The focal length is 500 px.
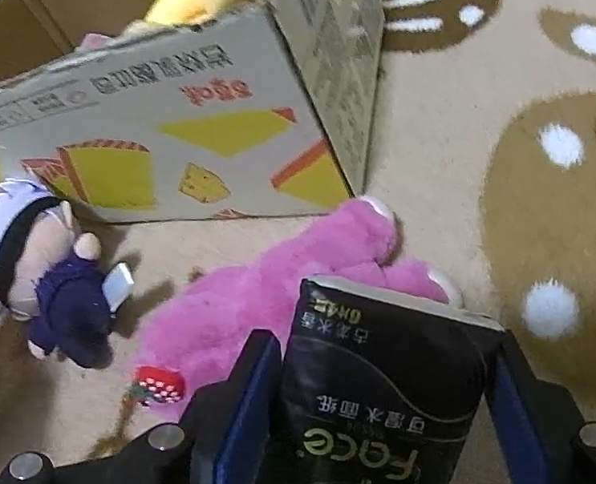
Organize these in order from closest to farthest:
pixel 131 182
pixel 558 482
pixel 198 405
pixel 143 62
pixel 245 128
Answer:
pixel 558 482, pixel 198 405, pixel 143 62, pixel 245 128, pixel 131 182

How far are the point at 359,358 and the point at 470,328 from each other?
0.082ft

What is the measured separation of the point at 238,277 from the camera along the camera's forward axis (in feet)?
0.597

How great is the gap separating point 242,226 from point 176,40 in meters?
0.109

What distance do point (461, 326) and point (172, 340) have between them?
0.099m

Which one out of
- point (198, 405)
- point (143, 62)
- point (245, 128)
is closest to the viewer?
point (198, 405)

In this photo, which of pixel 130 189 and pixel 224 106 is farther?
pixel 130 189

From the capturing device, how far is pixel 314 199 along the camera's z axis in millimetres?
210

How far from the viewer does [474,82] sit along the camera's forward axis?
0.227 m

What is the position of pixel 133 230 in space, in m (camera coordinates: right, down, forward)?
(-0.090, -0.005, 0.260)

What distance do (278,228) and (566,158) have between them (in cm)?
13.2

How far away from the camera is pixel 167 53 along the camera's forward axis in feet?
0.477

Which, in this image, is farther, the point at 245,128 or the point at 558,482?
the point at 245,128

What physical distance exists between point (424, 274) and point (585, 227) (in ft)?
0.235

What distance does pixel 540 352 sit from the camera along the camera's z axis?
0.157 meters

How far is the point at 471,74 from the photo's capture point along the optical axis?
0.757ft

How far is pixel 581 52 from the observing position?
0.215 metres

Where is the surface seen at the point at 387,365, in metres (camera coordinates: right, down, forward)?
(0.019, 0.027, 0.103)

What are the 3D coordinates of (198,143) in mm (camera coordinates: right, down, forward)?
(-39, -38, 187)

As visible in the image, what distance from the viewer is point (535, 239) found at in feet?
0.580

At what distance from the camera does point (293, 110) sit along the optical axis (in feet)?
0.534

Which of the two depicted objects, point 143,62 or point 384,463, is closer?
point 384,463

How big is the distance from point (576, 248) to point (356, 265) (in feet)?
0.286
